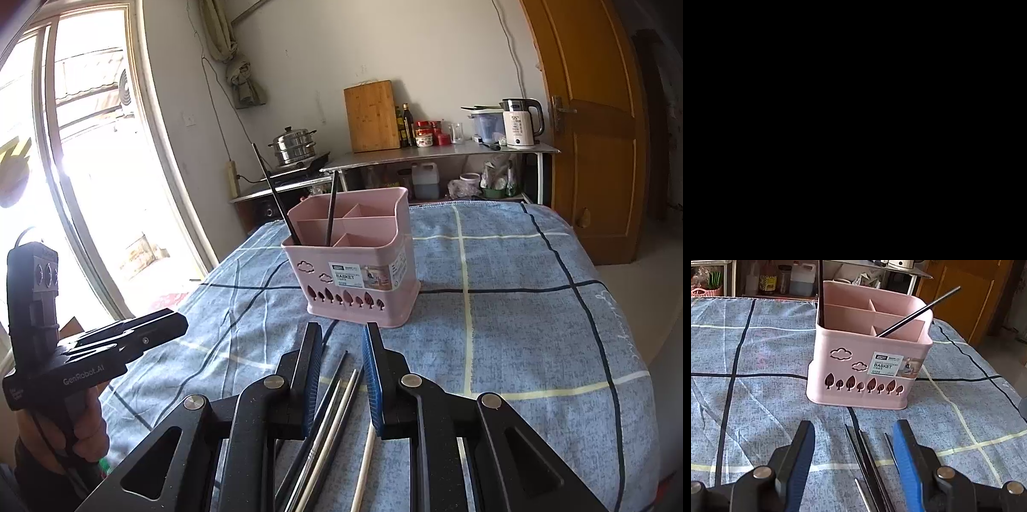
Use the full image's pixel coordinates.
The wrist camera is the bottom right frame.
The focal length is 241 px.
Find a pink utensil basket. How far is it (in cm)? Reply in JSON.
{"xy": [868, 369], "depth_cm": 29.6}
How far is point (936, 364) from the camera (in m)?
0.456
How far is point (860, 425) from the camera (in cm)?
29.4
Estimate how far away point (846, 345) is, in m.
0.273
